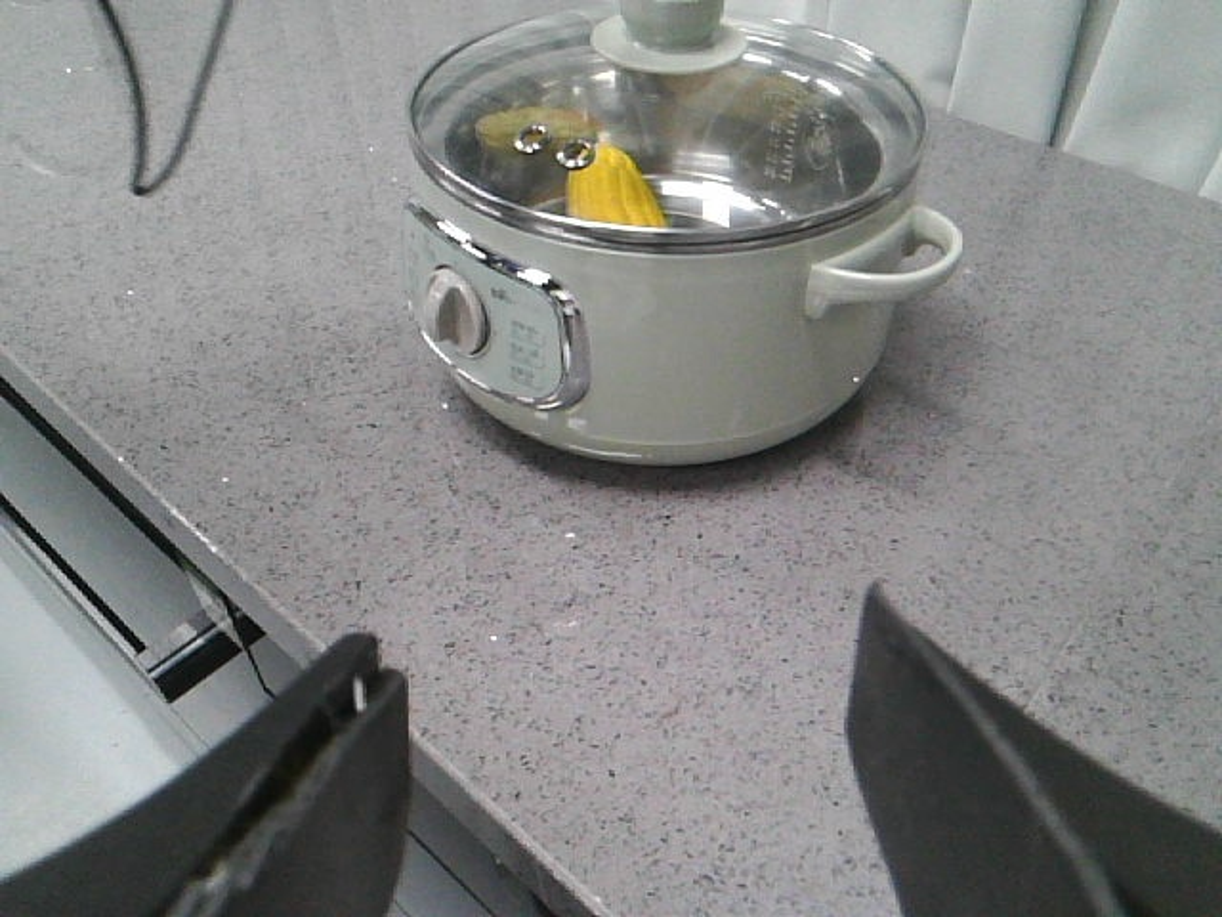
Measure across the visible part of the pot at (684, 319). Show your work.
Actual size ≈ 23.6 cm
Opposite edges: (407, 232), (957, 232)
Size in the image = 957 − 407 = 550 px
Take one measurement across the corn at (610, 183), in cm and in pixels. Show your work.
Actual size ≈ 4.2 cm
Opposite edges: (567, 179), (649, 187)
Size in the image = √((649 − 567)² + (187 − 179)²) = 82 px
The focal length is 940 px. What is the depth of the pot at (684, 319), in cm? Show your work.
Depth = focal length × actual size / size in the image = 940 × 23.6 / 550 = 40.3 cm
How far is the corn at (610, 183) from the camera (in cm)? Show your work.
Depth = focal length × actual size / size in the image = 940 × 4.2 / 82 = 48.1 cm
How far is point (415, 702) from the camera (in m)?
0.368
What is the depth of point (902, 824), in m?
0.099
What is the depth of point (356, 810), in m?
0.097
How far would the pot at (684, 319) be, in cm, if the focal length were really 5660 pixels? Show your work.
Depth = focal length × actual size / size in the image = 5660 × 23.6 / 550 = 242.9 cm
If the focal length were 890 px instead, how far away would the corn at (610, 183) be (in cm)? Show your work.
Depth = focal length × actual size / size in the image = 890 × 4.2 / 82 = 45.6 cm
